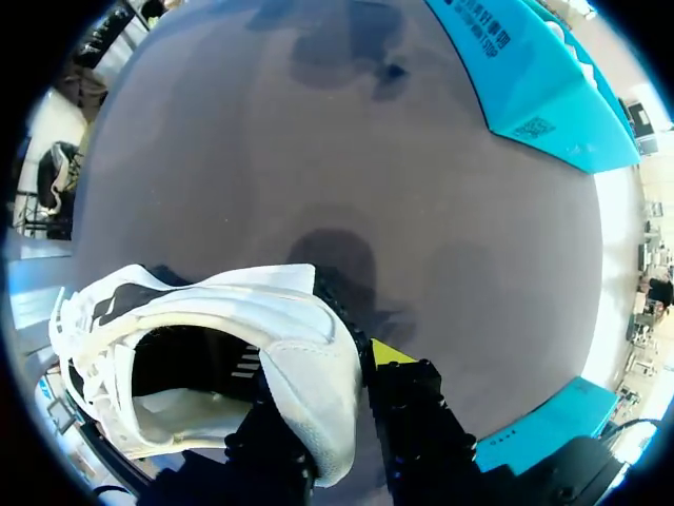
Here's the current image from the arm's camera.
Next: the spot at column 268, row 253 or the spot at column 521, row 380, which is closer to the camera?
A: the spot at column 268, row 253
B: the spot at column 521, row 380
A
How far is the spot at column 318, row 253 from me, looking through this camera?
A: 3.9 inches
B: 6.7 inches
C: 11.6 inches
B
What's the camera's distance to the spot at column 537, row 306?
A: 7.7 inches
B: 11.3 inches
A
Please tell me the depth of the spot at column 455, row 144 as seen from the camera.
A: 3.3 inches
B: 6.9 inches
B
